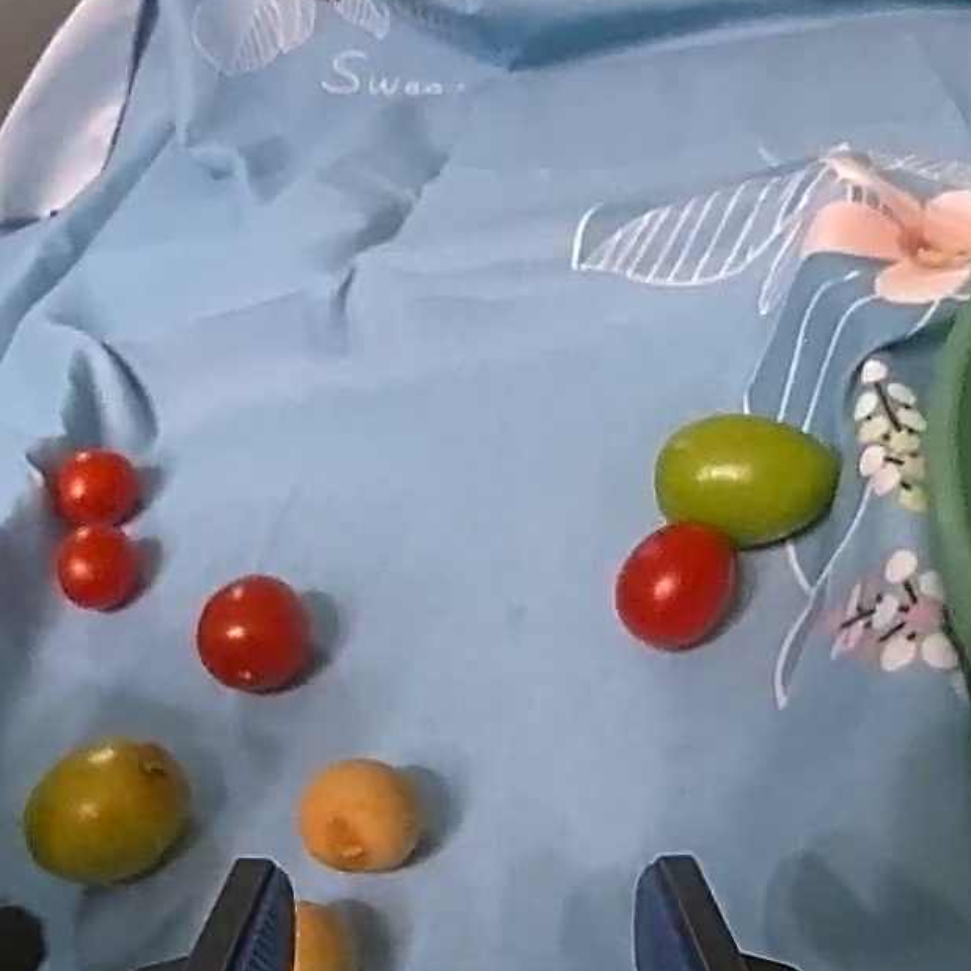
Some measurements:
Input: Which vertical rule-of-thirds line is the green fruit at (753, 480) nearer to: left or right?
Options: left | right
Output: right
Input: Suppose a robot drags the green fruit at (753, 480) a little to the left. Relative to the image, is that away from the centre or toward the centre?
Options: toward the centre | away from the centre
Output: toward the centre
